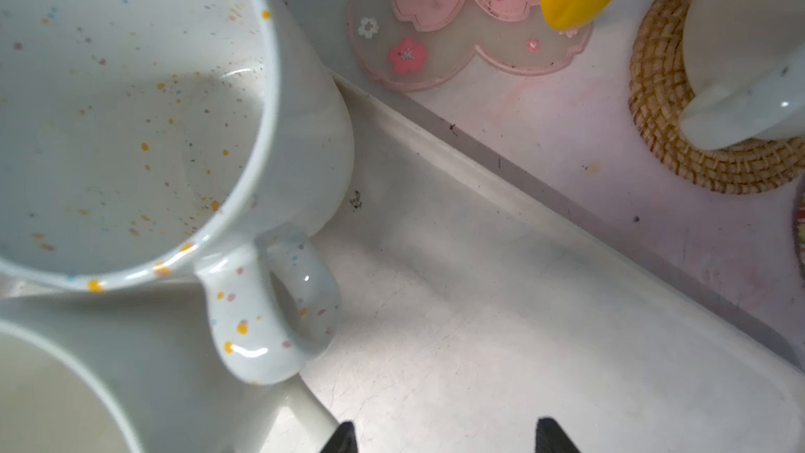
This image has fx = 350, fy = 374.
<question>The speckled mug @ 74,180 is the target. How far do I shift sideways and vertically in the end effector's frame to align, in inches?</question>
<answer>Go 4.5 in left and 2.1 in up.</answer>
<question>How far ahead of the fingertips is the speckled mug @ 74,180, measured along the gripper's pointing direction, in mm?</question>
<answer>That'd be 40 mm.</answer>
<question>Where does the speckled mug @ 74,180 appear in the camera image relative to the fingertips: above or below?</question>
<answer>The speckled mug @ 74,180 appears above the fingertips in the camera image.</answer>
